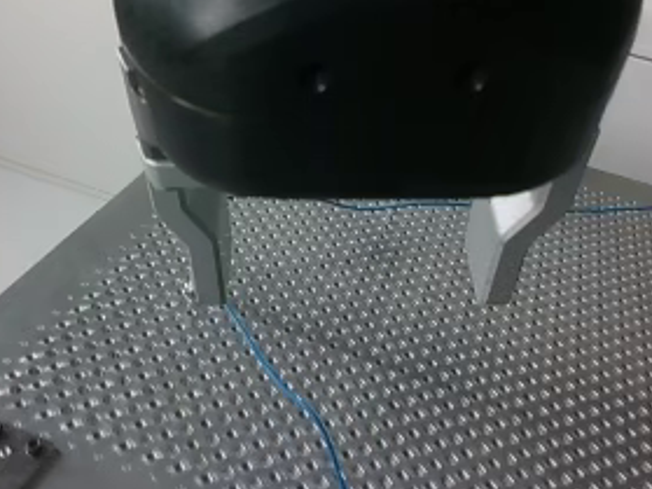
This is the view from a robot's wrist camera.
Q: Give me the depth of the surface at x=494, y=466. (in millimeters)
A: 517 mm
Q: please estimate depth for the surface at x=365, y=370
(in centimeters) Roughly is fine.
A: 57 cm
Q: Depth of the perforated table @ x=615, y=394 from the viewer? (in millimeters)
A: 600 mm
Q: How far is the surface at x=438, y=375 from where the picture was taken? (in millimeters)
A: 578 mm
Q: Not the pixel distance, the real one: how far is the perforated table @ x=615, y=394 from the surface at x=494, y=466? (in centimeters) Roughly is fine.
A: 15 cm
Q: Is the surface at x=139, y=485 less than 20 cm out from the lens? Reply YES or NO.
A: NO
